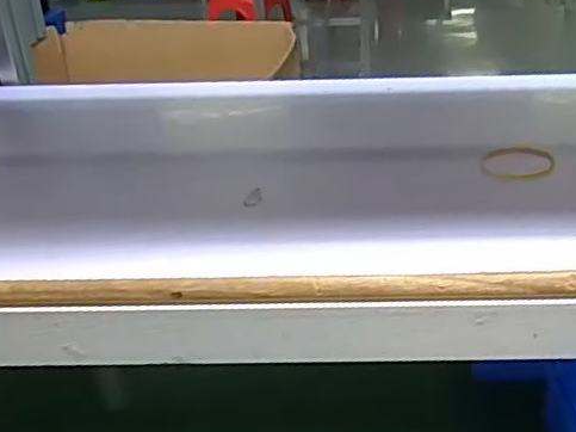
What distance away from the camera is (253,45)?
6.252ft

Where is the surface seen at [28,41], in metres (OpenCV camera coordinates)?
(-0.238, -0.163, 0.674)

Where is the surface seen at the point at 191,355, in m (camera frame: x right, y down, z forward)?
(-0.051, 0.076, 0.390)

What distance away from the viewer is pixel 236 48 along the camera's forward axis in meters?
1.928

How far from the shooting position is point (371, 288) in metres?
0.357

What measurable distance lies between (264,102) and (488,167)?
0.804 feet

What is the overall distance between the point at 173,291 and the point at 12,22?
39.6cm

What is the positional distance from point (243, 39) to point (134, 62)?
341mm

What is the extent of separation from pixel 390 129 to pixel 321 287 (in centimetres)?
28.1

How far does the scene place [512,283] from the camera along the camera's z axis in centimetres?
34.6

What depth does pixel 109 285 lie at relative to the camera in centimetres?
37.2

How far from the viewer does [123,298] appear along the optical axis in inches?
14.66

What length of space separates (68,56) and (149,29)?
0.854 feet

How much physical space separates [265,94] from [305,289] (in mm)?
304

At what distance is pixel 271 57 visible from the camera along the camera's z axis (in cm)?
188.5

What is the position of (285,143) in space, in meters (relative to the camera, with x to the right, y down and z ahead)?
(0.000, -0.066, 0.637)

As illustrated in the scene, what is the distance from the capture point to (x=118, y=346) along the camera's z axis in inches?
15.45

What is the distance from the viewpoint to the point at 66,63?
207.8cm
